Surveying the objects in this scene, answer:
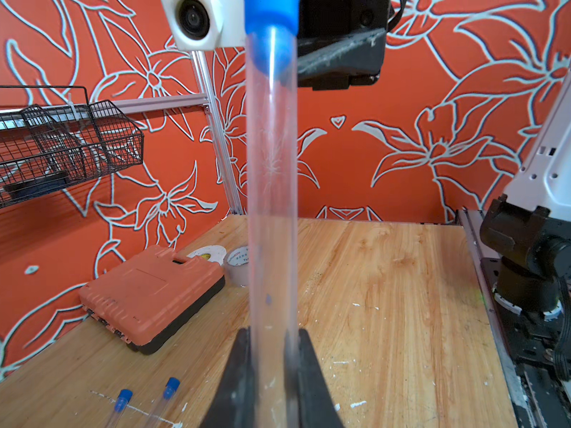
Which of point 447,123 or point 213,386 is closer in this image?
point 213,386

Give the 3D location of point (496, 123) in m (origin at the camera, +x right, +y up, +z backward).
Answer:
(0.466, 0.187, -0.537)

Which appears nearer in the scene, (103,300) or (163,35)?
(103,300)

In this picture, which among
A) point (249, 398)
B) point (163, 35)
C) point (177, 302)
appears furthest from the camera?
point (163, 35)

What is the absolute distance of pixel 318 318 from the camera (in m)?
0.412

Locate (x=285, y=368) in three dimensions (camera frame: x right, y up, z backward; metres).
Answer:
(0.000, -0.042, -0.072)

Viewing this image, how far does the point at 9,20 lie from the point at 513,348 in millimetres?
915

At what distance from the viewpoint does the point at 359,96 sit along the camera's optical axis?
24.87 inches

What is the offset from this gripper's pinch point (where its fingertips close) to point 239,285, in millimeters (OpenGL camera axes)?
(-97, -97, -425)

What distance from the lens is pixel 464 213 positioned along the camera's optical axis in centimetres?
62.1

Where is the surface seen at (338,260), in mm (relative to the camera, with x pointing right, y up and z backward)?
(119, -96, -544)

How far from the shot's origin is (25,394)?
378 millimetres

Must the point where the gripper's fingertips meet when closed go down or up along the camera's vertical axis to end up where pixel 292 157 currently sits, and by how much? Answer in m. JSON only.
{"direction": "up", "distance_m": 0.063}

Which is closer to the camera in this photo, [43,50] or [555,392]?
[555,392]

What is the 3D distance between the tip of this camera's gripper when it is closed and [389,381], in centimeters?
28.9

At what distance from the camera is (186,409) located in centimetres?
31.8

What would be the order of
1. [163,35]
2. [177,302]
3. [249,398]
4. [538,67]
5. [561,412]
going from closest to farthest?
1. [249,398]
2. [561,412]
3. [177,302]
4. [538,67]
5. [163,35]

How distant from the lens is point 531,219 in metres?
0.299

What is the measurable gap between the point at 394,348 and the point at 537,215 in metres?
0.233

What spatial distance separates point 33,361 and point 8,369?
0.053 metres

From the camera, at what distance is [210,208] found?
0.885 meters

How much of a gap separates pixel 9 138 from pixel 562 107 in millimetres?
821

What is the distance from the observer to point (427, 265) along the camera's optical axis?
0.477 meters

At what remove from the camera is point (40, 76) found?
0.446 meters

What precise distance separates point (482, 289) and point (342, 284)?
8.82 inches

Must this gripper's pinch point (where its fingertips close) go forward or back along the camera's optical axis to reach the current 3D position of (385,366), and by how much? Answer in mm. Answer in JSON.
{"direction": "forward", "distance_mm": 228}

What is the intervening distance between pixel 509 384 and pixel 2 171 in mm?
815
